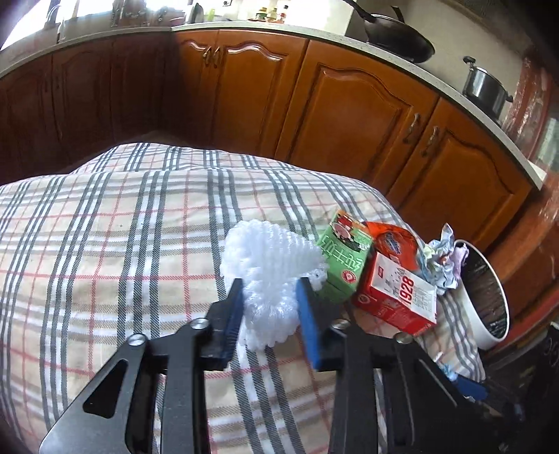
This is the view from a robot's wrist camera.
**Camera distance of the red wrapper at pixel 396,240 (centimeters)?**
Its depth is about 18.2 centimeters.

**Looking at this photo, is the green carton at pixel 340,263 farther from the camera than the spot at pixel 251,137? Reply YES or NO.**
NO

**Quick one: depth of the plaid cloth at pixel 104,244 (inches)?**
6.0 inches or so.

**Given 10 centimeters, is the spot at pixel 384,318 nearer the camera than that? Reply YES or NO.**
NO

